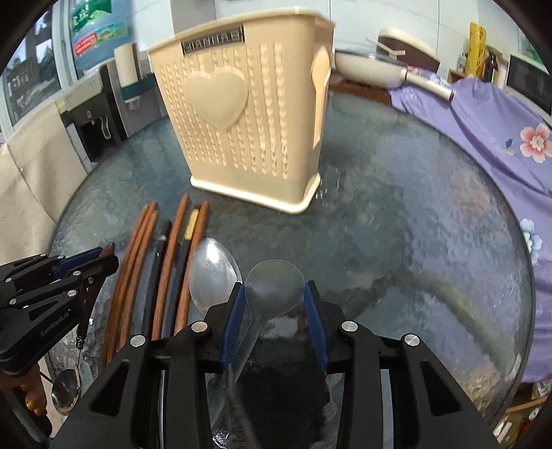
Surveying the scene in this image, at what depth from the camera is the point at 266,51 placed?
8.6 centimetres

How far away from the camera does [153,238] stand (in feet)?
0.573

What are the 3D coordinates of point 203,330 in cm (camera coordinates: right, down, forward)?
(-2.9, 3.9, 7.5)

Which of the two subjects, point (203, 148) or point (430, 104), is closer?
point (203, 148)

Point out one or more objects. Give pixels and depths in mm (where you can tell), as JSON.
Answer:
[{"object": "metal spoon", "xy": [214, 273]}, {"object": "clear plastic spoon", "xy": [276, 287]}, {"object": "cream perforated utensil holder", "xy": [242, 138], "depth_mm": 147}, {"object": "pan", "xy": [373, 69], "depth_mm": 482}, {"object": "purple flowered cloth", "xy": [483, 121]}]

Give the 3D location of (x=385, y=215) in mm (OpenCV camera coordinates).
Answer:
(104, -17, 182)

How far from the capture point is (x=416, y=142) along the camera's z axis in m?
0.289

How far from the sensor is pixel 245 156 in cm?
16.0

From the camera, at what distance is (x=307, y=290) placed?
11.3cm

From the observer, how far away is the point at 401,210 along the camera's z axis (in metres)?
0.185

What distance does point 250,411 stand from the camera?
9.1cm

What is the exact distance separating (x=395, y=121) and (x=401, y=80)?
1.210ft

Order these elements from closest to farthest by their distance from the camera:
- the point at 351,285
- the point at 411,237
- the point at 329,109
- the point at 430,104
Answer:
the point at 351,285 < the point at 411,237 < the point at 329,109 < the point at 430,104

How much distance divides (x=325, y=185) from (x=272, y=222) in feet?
0.240

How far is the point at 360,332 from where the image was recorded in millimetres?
73

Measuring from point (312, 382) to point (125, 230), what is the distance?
0.220 m

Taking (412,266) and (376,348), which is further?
(412,266)

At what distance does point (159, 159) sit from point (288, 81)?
25.5cm
